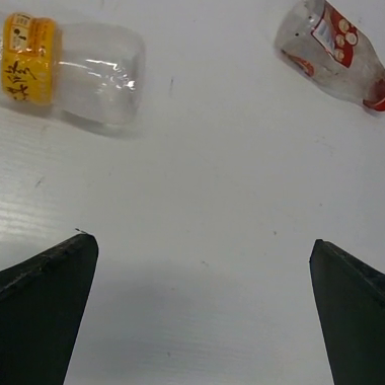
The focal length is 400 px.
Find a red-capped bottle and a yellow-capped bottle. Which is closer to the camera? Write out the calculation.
Red-capped bottle: pixel (335, 48), depth ≈ 37.4 cm
Yellow-capped bottle: pixel (35, 53), depth ≈ 23.6 cm
Compare the depths: 23.6 < 37.4
Closer to the camera: yellow-capped bottle
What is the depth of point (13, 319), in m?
0.092
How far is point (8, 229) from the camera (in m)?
0.269
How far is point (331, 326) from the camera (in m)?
0.123
